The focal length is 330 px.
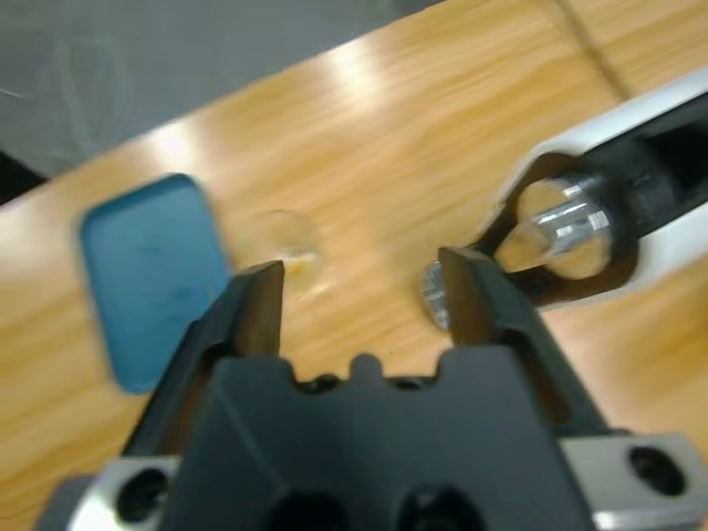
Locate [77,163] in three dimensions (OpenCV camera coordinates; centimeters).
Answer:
(-114.3, -49.8, 130.4)

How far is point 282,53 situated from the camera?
4.366 feet

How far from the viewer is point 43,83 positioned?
1.384 m

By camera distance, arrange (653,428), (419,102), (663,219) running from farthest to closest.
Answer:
1. (419,102)
2. (653,428)
3. (663,219)

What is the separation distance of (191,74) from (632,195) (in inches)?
65.58

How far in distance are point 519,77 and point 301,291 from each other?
373mm

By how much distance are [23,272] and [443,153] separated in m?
0.538

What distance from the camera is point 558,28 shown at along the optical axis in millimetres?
413

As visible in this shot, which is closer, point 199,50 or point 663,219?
point 663,219

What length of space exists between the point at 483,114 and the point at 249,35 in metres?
1.412

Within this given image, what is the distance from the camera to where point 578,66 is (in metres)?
0.401

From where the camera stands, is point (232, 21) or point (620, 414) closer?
point (620, 414)

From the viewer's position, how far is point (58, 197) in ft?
1.359

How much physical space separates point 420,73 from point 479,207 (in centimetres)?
19.1

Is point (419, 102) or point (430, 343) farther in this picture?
point (419, 102)

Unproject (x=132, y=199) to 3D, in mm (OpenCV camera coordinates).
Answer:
(-282, -107, 403)

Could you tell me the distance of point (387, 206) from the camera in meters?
0.384

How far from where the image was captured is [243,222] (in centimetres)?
39.2

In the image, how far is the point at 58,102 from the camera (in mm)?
1361

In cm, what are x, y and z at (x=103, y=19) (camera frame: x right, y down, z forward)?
(-116.8, -121.1, 142.7)

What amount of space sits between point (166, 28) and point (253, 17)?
39.0 cm

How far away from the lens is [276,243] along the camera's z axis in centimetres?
38.5

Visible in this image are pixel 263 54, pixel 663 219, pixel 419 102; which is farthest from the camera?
pixel 263 54
